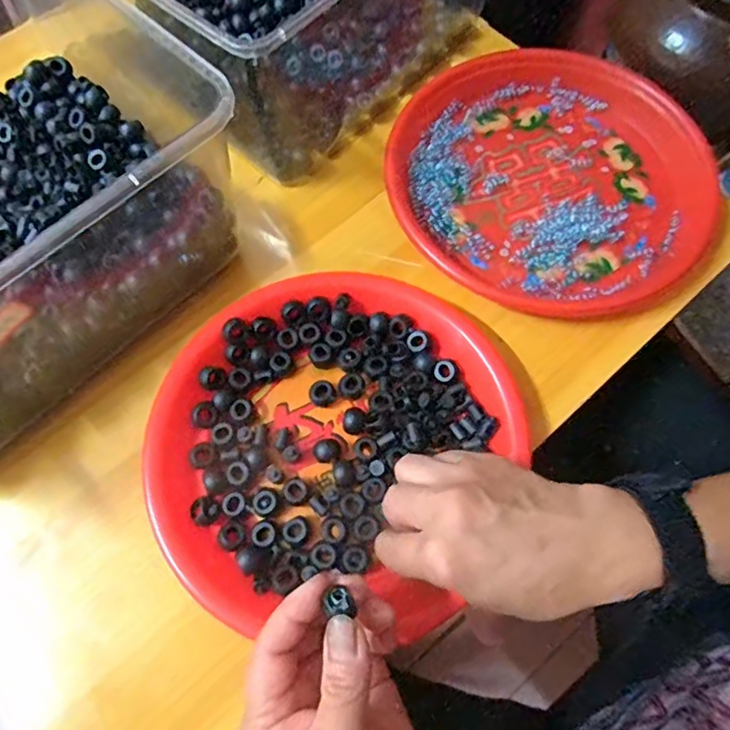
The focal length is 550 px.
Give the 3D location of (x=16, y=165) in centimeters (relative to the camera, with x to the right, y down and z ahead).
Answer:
(-26.5, -15.2, 41.9)

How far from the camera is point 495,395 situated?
0.353 meters

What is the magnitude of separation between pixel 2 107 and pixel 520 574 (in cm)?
49.9

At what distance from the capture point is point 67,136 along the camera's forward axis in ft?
1.321

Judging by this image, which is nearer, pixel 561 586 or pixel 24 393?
pixel 561 586

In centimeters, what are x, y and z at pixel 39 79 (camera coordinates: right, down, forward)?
(-24.8, -21.8, 42.0)

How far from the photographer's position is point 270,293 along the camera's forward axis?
377mm

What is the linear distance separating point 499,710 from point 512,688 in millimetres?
393

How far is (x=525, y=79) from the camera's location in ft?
1.520

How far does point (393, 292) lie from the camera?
0.379 meters

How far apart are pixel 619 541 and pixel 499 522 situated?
0.056m

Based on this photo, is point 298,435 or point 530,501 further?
point 298,435

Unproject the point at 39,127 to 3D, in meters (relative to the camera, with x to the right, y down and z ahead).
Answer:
(-0.247, -0.180, 0.417)

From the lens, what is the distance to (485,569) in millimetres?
248

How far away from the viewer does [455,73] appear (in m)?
0.449

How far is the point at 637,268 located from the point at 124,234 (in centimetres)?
36.7

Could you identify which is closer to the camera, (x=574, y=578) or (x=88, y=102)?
(x=574, y=578)

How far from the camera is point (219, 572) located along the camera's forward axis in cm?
31.8

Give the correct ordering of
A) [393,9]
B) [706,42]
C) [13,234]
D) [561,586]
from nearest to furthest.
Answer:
1. [561,586]
2. [13,234]
3. [393,9]
4. [706,42]

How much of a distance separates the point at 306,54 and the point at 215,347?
0.871ft

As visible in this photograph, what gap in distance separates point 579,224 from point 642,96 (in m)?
0.132

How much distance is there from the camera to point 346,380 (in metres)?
0.366

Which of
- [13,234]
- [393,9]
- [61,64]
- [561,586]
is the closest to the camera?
[561,586]
